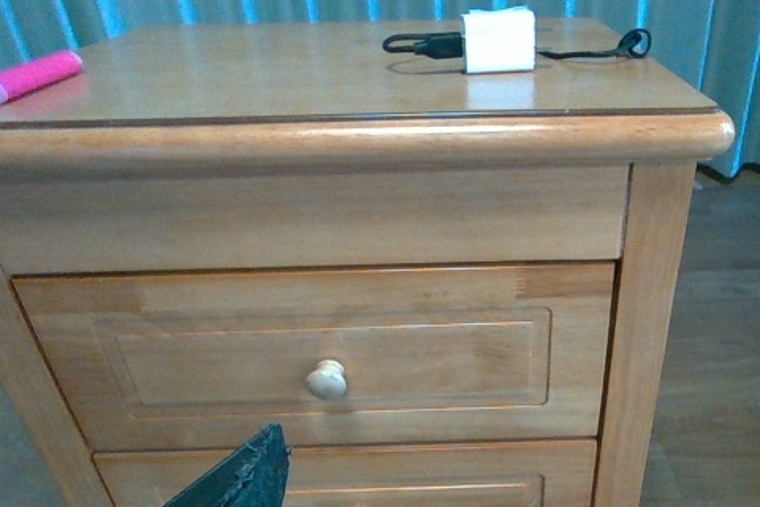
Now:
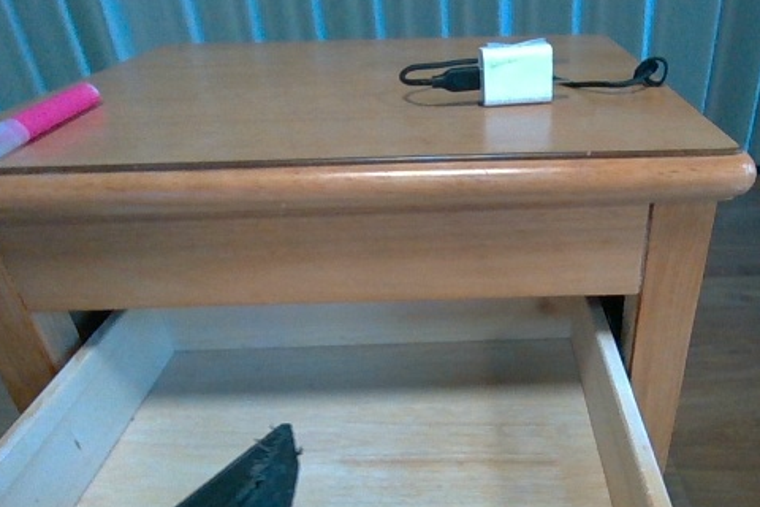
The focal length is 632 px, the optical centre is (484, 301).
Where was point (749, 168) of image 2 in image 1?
[728, 128]
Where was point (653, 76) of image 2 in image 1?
[636, 48]
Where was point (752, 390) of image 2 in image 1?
[744, 379]
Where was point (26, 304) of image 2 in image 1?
[3, 266]
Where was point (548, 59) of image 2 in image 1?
[530, 26]
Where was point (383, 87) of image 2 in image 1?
[370, 60]
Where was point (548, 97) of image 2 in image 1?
[531, 66]
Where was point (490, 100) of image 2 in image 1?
[472, 68]
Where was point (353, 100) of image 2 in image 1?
[337, 70]
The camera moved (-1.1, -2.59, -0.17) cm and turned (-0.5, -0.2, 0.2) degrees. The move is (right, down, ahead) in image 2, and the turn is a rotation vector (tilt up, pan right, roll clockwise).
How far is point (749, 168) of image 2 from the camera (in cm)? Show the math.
Same point in image 1: (728, 128)
Lens distortion: small
Without the rotation = (728, 128) rotated by (0.5, 0.2, -0.2) degrees = (731, 121)
Parallax in y = 121 - 168 = -47 px
Pixels from centre = 121 - 301 = -180 px
Depth = (focal length × move down - pixels from centre × move ahead) / parallax = (632 × (-2.59) - (-180) × (-0.17)) / (-47) = (-1636.88 - 30.6) / (-47) = -1667.48 / (-47) = 35.5 cm
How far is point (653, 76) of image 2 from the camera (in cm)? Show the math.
Same point in image 1: (636, 48)
Lens distortion: small
Without the rotation = (636, 48) rotated by (0.5, 0.2, -0.2) degrees = (638, 41)
Parallax in y = 41 - 76 = -35 px
Pixels from centre = 41 - 301 = -260 px
Depth = (focal length × move down - pixels from centre × move ahead) / parallax = (632 × (-2.59) - (-260) × (-0.17)) / (-35) = (-1636.88 - 44.2) / (-35) = -1681.08 / (-35) = 48.0 cm
